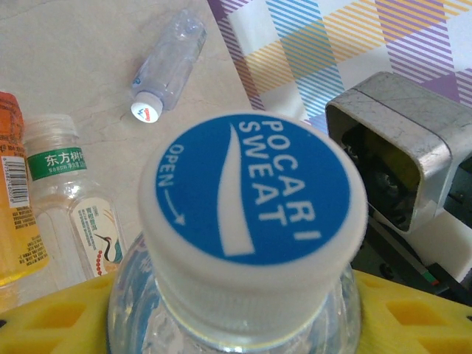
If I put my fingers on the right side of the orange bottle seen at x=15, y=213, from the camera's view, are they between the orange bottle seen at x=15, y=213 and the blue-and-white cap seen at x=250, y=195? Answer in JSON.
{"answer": "yes"}
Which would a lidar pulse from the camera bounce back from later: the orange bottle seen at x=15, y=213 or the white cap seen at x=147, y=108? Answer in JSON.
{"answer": "the white cap"}
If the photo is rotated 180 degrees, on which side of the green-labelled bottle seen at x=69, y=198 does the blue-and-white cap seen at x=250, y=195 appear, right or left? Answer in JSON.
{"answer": "left"}
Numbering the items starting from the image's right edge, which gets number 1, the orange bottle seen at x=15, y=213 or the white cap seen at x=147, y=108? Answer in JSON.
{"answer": "the white cap"}
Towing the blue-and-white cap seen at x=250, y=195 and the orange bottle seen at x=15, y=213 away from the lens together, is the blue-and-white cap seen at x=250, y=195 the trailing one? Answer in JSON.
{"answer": "yes"}
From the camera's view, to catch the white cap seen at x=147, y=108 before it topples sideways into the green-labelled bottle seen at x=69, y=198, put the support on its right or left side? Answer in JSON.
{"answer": "left"}
